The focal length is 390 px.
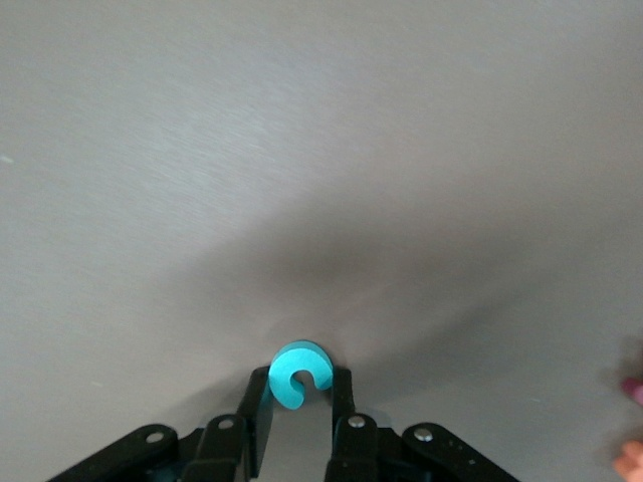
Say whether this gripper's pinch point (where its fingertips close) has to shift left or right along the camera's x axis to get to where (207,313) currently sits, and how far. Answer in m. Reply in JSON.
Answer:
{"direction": "left", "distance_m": 0.036}

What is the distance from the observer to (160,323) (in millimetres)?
154

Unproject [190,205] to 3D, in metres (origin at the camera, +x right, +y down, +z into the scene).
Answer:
(-0.052, -0.015, 0.150)

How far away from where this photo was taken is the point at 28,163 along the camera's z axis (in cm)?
14.6

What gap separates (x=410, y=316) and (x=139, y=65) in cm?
14.2

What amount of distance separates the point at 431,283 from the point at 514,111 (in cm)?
7.4

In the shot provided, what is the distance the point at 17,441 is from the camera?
0.514 feet

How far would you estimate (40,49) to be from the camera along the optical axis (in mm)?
142

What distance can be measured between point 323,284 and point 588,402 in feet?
0.407

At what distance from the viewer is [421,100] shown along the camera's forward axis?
0.487ft

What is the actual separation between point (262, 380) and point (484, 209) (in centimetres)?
11.0

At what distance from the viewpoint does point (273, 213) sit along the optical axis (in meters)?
0.151

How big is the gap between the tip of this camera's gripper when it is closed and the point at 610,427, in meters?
0.134

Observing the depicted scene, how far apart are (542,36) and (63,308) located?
0.700ft

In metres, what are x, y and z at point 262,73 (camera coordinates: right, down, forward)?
(-0.023, -0.064, 0.145)

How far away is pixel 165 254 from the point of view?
15.1 centimetres

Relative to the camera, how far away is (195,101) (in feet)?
0.478

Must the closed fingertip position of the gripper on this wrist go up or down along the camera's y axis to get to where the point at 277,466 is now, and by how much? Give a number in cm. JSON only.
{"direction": "down", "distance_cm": 3.0}

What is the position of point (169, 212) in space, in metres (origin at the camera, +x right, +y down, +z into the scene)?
(-0.060, -0.013, 0.150)

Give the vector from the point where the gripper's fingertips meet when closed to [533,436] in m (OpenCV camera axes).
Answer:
(0.100, 0.019, 0.000)

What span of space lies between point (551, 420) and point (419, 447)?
0.311 ft

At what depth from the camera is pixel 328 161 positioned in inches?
5.89
